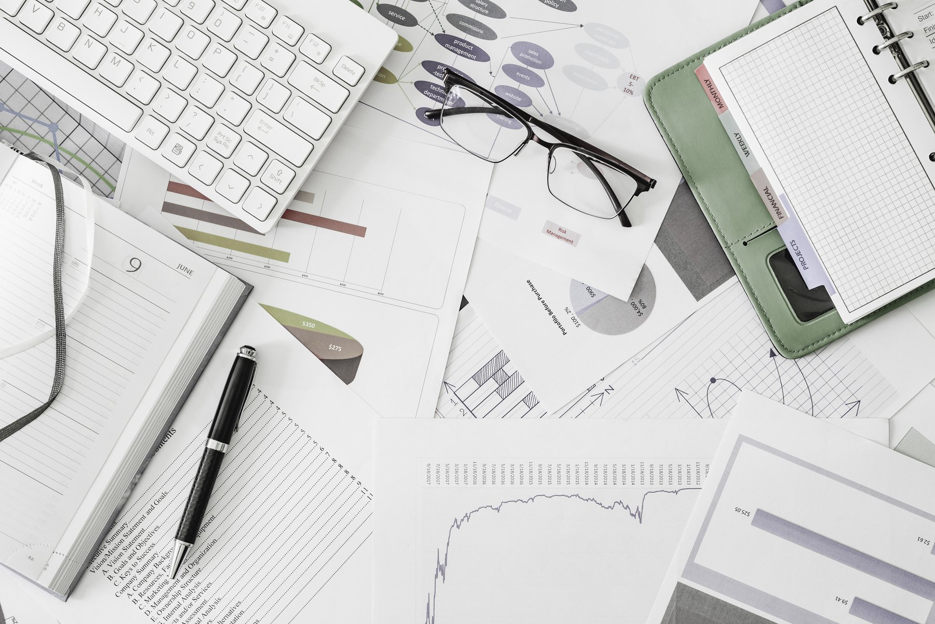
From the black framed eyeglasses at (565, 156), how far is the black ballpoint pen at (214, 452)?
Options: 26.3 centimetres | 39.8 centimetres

26.3 centimetres

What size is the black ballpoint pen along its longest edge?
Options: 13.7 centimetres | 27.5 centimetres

13.7 centimetres

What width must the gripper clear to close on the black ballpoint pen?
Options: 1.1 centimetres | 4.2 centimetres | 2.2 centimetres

1.1 centimetres

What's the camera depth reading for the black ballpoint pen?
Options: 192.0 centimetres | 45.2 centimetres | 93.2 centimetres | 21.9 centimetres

45.2 centimetres

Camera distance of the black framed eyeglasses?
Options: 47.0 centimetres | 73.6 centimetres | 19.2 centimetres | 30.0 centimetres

47.0 centimetres

